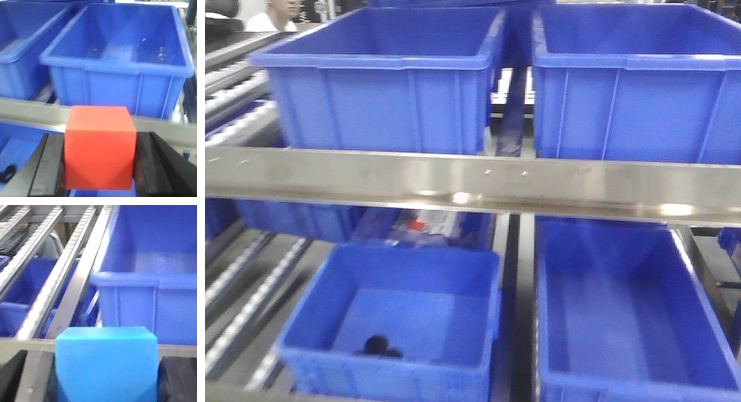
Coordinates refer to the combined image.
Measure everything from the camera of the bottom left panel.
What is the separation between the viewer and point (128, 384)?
11.0 centimetres

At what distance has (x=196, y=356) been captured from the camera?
0.512 meters

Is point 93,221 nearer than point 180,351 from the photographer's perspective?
No

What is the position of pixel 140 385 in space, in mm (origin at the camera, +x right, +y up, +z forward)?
(14, -28, 110)

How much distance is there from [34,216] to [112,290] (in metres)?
1.020

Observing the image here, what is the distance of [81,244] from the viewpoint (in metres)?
1.145

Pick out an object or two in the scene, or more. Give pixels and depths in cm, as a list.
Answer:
- blue block (105, 372): 10.9 cm

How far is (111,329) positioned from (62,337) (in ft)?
0.057

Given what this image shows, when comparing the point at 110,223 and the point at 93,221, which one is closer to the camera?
the point at 110,223

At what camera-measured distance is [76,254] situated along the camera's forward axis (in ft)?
3.508

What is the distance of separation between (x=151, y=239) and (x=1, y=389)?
3.020 feet

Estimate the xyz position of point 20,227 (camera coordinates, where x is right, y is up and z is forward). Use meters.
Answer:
(-0.311, 0.303, 1.309)

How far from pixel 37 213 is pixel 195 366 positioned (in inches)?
57.71

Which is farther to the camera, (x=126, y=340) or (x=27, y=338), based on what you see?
(x=27, y=338)

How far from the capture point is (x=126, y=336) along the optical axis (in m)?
0.106

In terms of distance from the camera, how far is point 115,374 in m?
0.109

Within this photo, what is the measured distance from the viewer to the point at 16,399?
9.2 cm

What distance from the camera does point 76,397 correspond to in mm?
111
